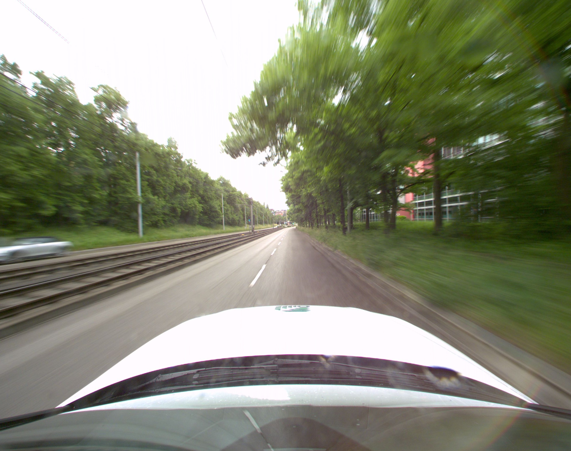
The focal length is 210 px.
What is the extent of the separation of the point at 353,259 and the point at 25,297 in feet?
30.5

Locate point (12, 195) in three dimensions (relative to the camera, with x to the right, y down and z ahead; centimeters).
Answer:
(-2012, -205, 1555)

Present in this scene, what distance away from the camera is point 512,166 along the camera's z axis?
1124 centimetres

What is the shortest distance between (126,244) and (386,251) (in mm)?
26636

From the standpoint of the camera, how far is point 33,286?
545cm

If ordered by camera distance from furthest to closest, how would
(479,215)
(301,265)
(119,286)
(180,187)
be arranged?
(180,187) > (479,215) > (301,265) > (119,286)

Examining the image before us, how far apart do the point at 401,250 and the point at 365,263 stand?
1.41 m

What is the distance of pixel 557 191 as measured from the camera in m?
8.17

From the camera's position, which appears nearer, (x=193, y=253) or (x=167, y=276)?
(x=167, y=276)

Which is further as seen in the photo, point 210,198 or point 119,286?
point 210,198

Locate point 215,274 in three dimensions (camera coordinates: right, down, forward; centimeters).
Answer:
(-243, 162, 704)

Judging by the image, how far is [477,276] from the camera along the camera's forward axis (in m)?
3.88

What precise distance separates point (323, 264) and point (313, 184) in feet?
28.4

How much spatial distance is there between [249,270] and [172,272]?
2.64 m

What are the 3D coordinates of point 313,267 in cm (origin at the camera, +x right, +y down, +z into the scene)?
(88, 155, 781)

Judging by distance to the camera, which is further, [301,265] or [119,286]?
[301,265]

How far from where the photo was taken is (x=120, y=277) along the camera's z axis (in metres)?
6.46

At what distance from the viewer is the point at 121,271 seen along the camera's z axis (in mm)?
7798

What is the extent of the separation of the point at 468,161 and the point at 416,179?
8628 millimetres

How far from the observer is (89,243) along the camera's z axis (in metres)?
19.5

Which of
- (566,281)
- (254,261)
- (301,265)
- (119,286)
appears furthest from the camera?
(254,261)

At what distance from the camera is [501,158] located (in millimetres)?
11634

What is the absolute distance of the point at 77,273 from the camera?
7529 mm
